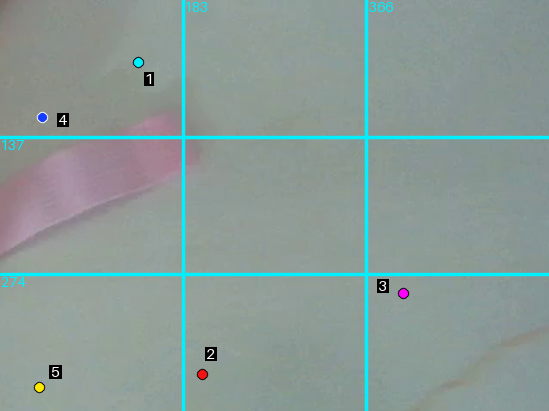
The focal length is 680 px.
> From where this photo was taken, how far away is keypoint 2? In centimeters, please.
Around 22.9 centimetres.
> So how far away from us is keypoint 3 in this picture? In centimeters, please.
Around 23.5 centimetres.
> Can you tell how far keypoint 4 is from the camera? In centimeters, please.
Looks like 25.2 centimetres.
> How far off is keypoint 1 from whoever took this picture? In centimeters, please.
Keypoint 1 sits about 25.7 centimetres away.
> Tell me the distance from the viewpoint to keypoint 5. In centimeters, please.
Keypoint 5 sits about 22.8 centimetres away.
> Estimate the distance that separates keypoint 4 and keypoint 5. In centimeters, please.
I get 10.1 centimetres.
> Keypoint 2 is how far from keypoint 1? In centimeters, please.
About 11.9 centimetres apart.
